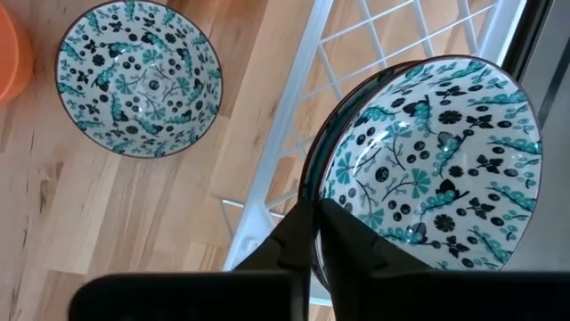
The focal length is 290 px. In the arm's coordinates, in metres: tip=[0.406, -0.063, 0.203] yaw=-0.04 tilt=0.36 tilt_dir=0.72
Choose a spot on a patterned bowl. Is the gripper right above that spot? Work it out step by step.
Patterned bowl: pixel (436, 169)
Where the gripper would land: (248, 156)
Error right in the image ~ 0.078 m
Error up in the image ~ 0.009 m (as if seen from straight overhead; perspective puts the point's pixel below the landing spot)
Image right, in the arm's axes = (cos(yaw), sin(yaw)) = (cos(-0.04), sin(-0.04)) = (0.999, -0.040)
Image up, in the arm's axes = (-sin(yaw), cos(yaw)) = (0.040, 0.999)
Move = error right * image right + error up * image up = 0.078 * (0.999, -0.040) + 0.009 * (0.040, 0.999) = (0.078, 0.006) m
Goal = tip + move = (0.406, -0.063) + (0.078, 0.006) = (0.484, -0.057) m
Distance to move = sqrt(0.078**2 + 0.006**2) = 0.078 m
Lined up (within 0.02 m)? 0.078 >= 0.02, so no
